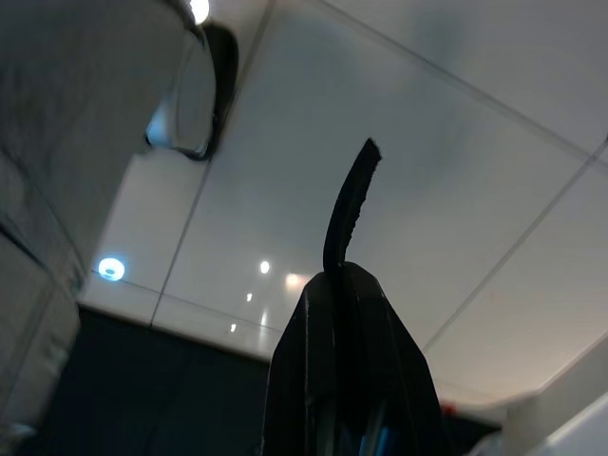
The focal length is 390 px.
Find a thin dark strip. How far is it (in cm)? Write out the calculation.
Location: (351, 204)
Opposite edges: (326, 272), (372, 140)
Size in the image = sqrt((372 - 326)^2 + (272 - 140)^2) = 140 px
Actual size: about 3.8 cm
Depth = focal length * actual size / size in the image = 390 * 3.8 / 140 = 10.6 cm
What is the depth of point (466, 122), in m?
0.602
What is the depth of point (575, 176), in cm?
63.6
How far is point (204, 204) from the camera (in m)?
0.674
